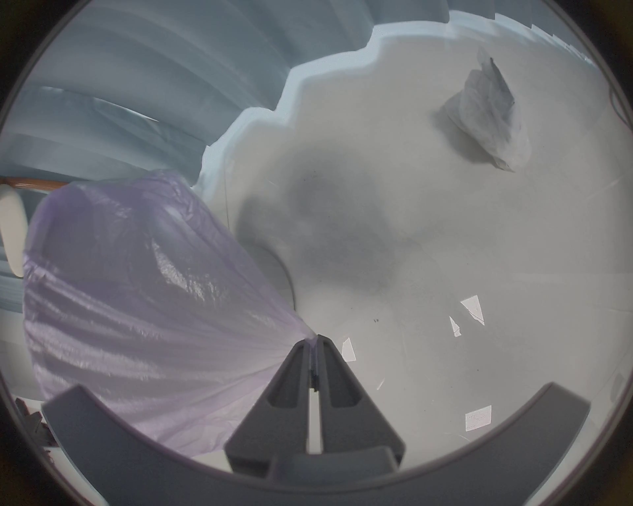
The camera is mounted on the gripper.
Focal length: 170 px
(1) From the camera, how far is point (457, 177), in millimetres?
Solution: 139 mm.
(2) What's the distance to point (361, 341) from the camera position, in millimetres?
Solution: 175 mm from the camera.
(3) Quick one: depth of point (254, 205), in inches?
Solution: Roughly 10.6 in.
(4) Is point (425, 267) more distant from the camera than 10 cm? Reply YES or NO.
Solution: YES
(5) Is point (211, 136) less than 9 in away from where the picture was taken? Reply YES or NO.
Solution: NO
